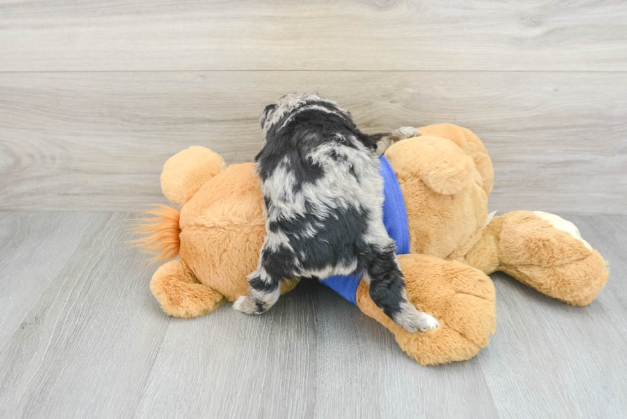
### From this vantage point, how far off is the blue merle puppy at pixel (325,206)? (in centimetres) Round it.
Roughly 60 centimetres

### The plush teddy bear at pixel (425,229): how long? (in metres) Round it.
Roughly 0.58 metres

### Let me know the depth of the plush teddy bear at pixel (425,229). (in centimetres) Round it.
Roughly 68 centimetres

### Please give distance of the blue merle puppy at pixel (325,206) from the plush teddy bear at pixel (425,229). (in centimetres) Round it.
Roughly 15 centimetres

